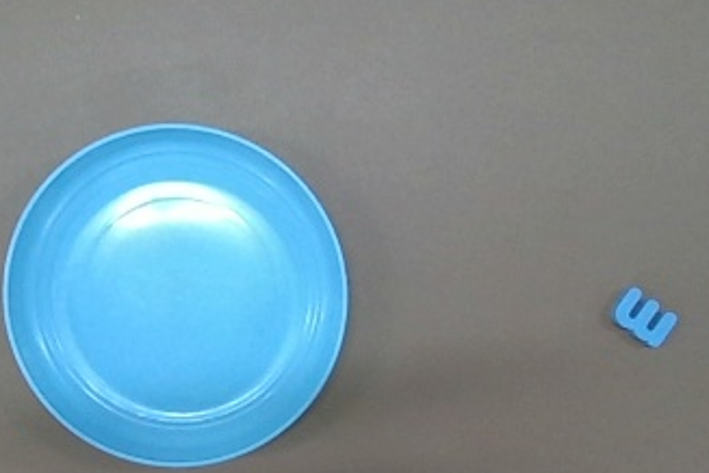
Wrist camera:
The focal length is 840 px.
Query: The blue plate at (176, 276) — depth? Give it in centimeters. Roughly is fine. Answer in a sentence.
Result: The blue plate at (176, 276) sits 50 centimeters from the camera.
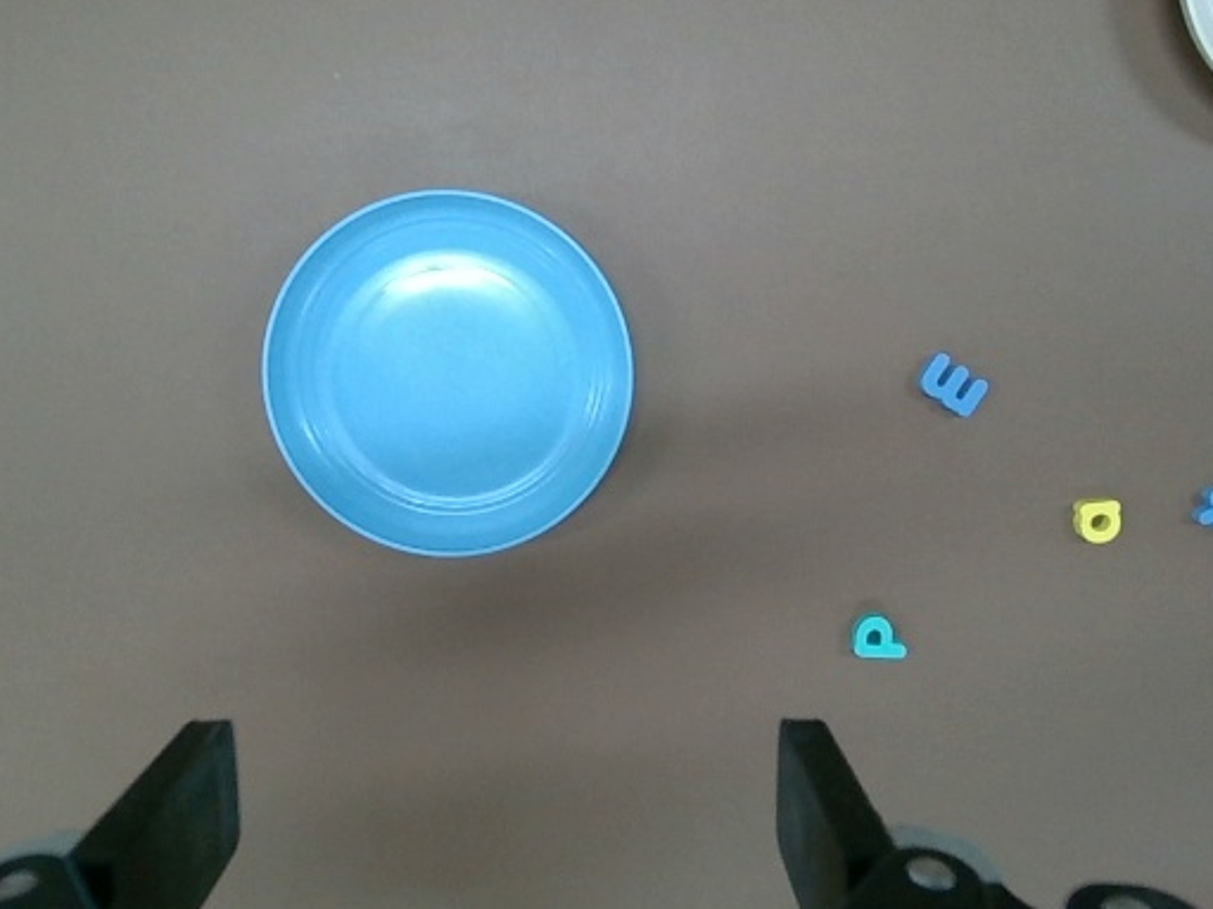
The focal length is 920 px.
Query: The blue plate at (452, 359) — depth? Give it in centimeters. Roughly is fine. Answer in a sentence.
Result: The blue plate at (452, 359) sits 51 centimeters from the camera.
